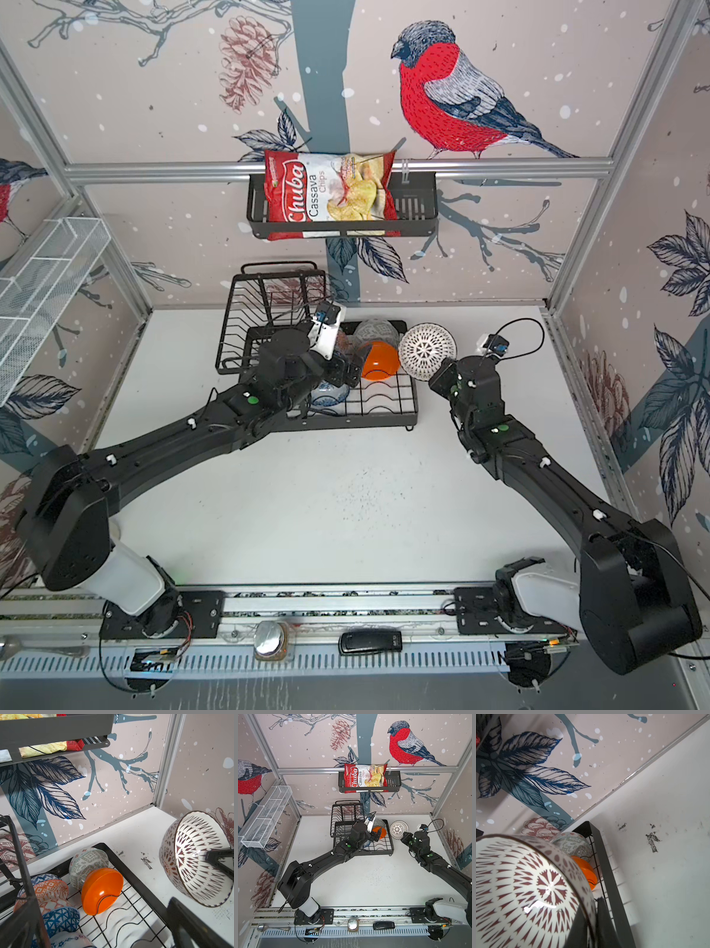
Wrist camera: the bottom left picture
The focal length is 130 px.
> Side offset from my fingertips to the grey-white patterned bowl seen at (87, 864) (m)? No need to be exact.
left by 0.03 m
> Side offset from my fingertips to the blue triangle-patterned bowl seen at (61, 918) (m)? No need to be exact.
left by 0.07 m
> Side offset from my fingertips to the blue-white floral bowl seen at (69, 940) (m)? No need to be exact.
left by 0.05 m
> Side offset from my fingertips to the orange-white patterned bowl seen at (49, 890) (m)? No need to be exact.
left by 0.11 m
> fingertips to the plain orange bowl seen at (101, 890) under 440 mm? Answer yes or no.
yes
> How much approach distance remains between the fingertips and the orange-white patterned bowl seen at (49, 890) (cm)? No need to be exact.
about 13 cm
